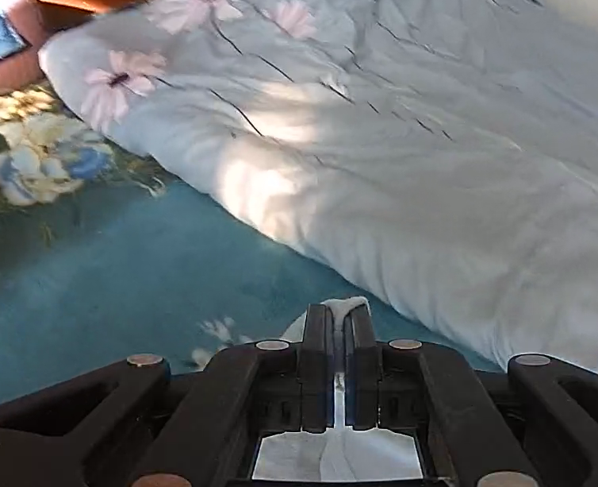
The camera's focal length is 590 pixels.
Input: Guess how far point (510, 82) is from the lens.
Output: 38.7 inches
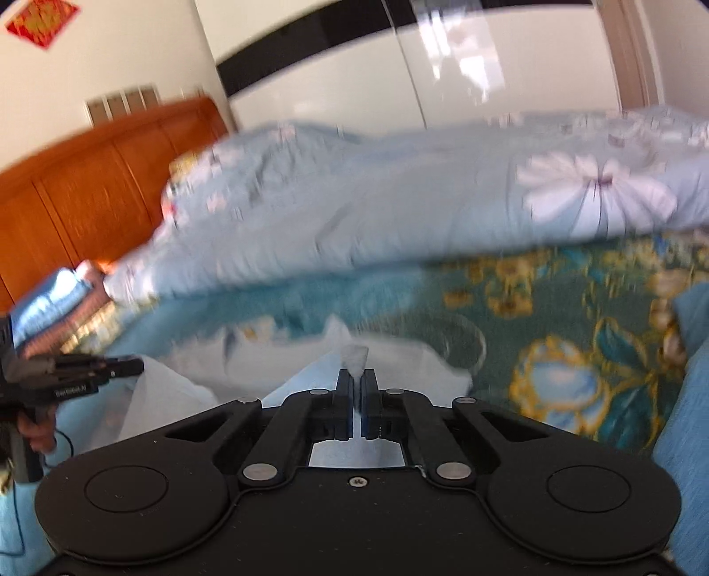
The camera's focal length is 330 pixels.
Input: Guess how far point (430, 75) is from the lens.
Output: 51.4 inches
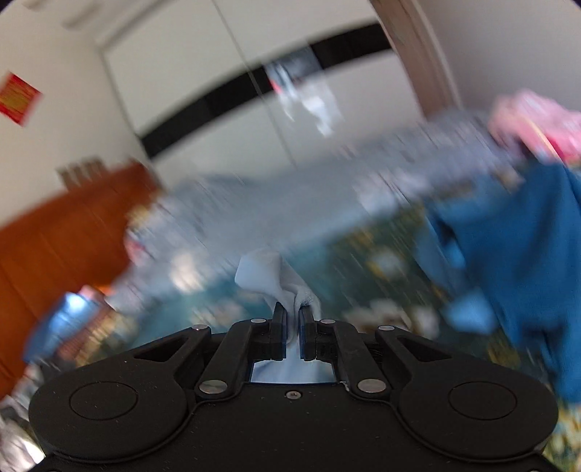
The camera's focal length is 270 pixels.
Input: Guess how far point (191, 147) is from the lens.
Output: 75.7 inches
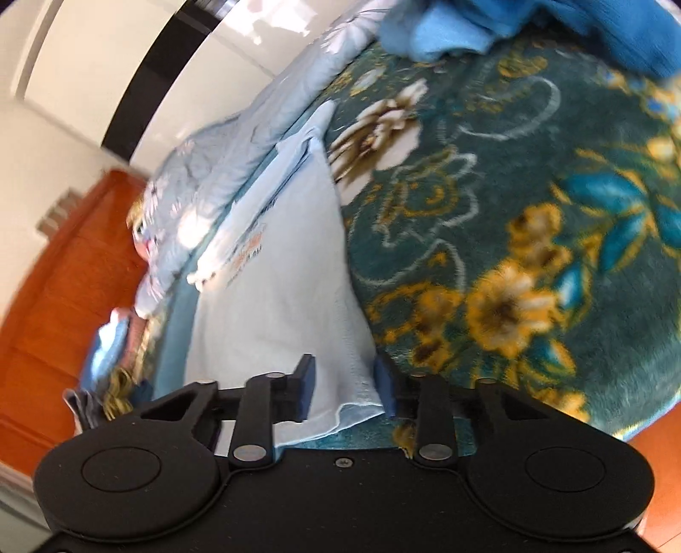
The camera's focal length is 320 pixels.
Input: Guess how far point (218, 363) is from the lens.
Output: 12.6 inches
